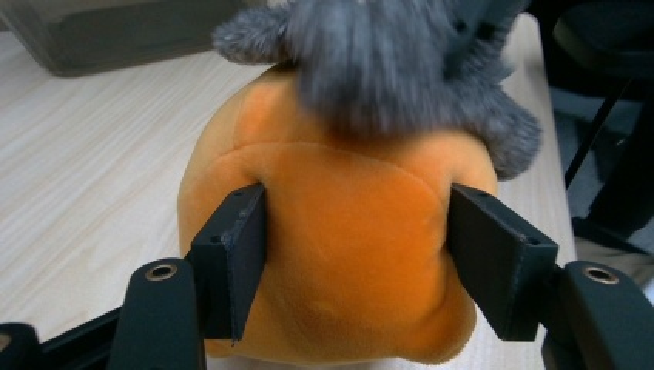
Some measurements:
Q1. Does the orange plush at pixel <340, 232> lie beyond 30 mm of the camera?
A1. Yes.

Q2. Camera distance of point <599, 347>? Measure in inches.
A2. 1.9 in or so.

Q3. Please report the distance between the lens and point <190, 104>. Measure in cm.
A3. The depth is 26.0 cm.

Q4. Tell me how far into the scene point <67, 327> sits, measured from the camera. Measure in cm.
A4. Its depth is about 15.4 cm.

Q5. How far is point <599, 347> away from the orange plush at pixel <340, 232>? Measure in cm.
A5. 5.1 cm

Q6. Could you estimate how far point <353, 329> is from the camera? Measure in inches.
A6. Close to 3.4 in.

